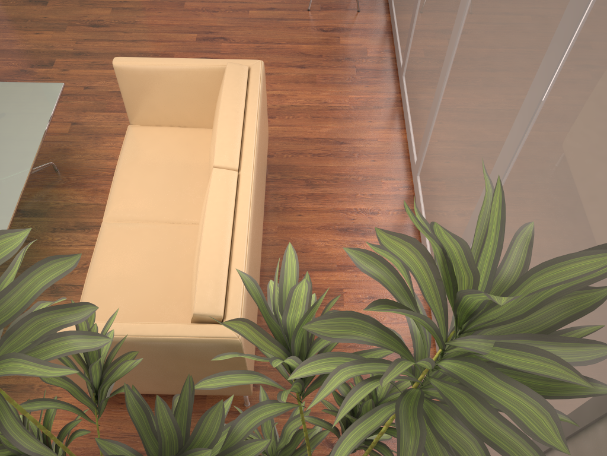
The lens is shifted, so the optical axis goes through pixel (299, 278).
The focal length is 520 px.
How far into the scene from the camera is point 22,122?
304 centimetres

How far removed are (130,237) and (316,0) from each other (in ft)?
10.5

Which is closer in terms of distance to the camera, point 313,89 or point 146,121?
point 146,121

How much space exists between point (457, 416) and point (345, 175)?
2.71m

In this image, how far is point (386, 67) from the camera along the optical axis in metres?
4.24

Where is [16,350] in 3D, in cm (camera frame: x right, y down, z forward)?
(-66, 17, 123)

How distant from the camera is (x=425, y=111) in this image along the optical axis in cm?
327

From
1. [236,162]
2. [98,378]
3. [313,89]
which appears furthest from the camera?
[313,89]

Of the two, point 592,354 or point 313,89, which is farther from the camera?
point 313,89

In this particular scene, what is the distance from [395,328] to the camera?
2.99 meters

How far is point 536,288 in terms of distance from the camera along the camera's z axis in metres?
0.90

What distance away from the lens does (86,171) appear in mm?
3595

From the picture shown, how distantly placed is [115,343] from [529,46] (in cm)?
187

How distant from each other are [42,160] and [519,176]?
3165mm

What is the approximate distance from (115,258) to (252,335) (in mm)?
1540

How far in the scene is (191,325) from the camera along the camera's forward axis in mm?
2092

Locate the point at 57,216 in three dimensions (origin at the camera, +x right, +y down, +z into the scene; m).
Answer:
(-1.57, -0.40, 3.38)

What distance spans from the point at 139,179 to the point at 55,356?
1.94 metres

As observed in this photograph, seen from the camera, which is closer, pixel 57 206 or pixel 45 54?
pixel 57 206

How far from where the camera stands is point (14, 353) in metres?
1.13

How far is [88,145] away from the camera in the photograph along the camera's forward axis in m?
3.73

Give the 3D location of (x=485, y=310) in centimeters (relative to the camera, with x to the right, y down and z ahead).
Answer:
(36, 6, 101)

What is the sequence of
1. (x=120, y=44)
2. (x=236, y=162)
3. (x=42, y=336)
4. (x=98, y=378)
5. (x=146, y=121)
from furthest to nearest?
(x=120, y=44) > (x=146, y=121) > (x=236, y=162) > (x=98, y=378) > (x=42, y=336)
